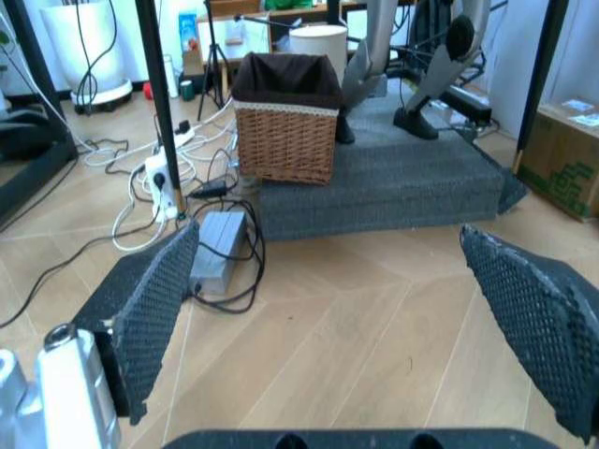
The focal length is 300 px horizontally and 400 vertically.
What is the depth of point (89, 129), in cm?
188.6
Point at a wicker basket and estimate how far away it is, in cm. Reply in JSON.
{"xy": [285, 139], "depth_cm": 90.6}
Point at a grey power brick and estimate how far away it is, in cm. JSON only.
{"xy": [223, 228], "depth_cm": 96.0}
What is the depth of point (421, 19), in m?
2.055
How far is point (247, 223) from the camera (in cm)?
104.6
